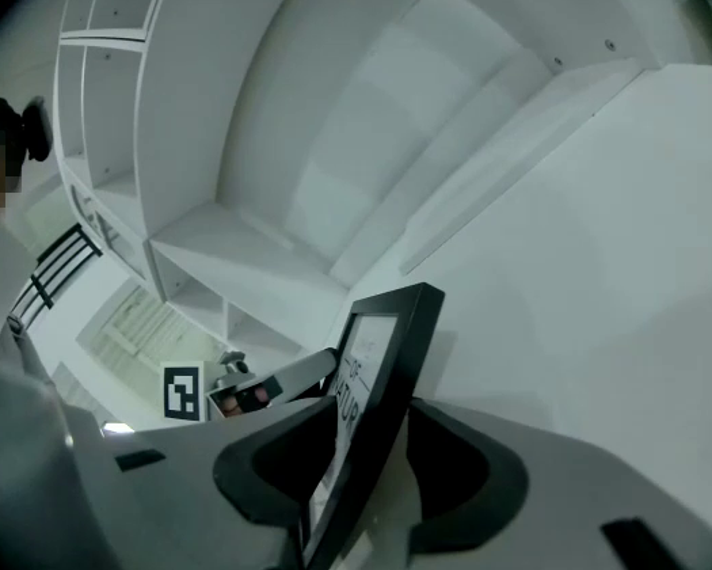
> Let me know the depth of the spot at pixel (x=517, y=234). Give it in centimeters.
13.5cm
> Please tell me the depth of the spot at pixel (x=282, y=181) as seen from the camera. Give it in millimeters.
487mm
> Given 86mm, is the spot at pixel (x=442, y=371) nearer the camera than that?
no
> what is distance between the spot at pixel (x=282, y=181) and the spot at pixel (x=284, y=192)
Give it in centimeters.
2.9cm
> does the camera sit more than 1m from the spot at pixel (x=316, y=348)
no
